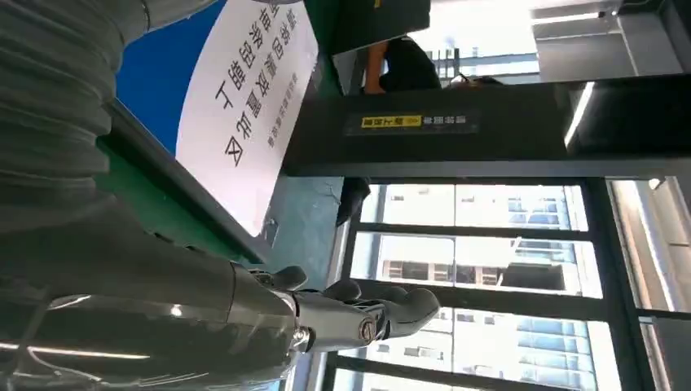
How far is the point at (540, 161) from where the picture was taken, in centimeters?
The point at (540, 161) sits about 41.2cm away.
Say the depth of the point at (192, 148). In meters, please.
The depth is 0.305m.
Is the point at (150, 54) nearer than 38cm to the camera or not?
Yes.
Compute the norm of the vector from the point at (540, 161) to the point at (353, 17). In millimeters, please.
Best guess: 498mm.
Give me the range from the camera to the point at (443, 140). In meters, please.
Maybe 0.457m.
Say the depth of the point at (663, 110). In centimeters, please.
40.2cm or so.
